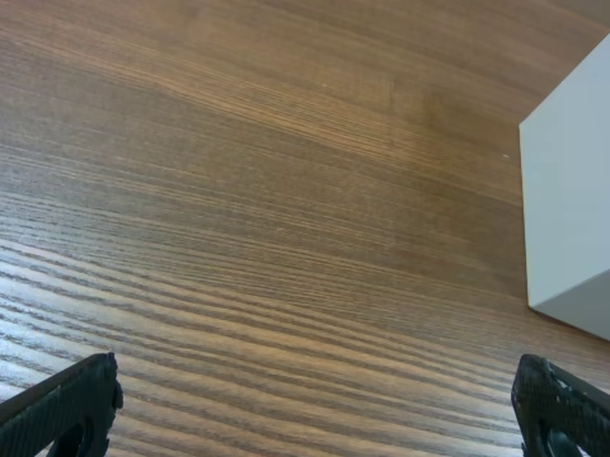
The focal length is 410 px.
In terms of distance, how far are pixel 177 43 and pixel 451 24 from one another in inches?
11.28

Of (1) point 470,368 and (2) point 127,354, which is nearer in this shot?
(2) point 127,354

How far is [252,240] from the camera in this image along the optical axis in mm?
227

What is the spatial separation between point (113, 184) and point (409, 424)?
195 millimetres

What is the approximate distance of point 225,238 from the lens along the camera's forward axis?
0.734 feet

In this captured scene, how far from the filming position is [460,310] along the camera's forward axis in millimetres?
241

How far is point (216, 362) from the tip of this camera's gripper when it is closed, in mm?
108

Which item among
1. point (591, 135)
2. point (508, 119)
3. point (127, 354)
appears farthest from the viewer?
point (508, 119)

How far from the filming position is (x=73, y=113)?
239 millimetres

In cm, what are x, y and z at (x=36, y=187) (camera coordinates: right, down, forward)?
(-13.5, -2.1, 21.0)

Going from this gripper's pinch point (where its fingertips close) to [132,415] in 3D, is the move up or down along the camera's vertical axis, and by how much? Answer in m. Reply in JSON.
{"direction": "down", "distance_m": 0.043}

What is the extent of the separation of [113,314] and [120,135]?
10.7 cm

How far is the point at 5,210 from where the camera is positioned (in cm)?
20.0

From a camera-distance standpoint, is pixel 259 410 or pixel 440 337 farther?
pixel 440 337

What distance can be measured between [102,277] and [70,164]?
69 millimetres

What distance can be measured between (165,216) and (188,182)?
0.026 metres

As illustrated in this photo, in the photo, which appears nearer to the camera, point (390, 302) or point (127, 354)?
point (127, 354)

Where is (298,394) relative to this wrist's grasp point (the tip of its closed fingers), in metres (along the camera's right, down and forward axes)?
(-0.006, 0.043, 0.097)

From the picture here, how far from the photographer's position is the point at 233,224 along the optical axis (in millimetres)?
229

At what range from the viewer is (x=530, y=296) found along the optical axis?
258 mm

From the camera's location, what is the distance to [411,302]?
0.234 meters

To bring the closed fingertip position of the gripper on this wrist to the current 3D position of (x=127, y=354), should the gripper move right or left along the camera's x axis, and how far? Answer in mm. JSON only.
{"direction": "left", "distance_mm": 80}

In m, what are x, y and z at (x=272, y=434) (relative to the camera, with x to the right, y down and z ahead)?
(-0.014, 0.091, 0.180)

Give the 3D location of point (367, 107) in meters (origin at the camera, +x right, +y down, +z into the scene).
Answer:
(0.048, -0.093, 0.314)

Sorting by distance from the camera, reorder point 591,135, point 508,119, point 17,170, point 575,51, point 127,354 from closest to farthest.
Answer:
1. point 127,354
2. point 17,170
3. point 591,135
4. point 508,119
5. point 575,51

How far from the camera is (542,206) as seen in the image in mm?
279

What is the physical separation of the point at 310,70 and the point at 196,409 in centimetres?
24.9
